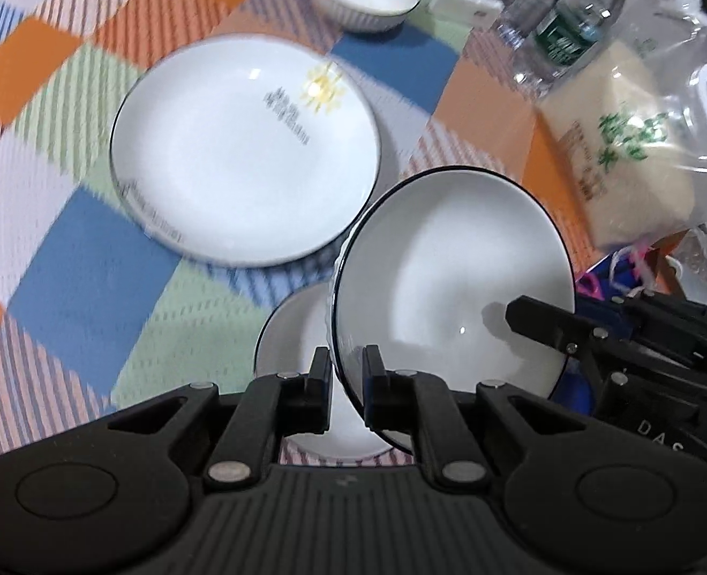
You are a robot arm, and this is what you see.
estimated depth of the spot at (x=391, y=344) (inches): 7
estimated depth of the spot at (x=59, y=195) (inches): 10
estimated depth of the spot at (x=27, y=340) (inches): 9
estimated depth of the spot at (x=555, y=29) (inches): 13
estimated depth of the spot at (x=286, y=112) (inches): 12
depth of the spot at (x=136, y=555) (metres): 0.04
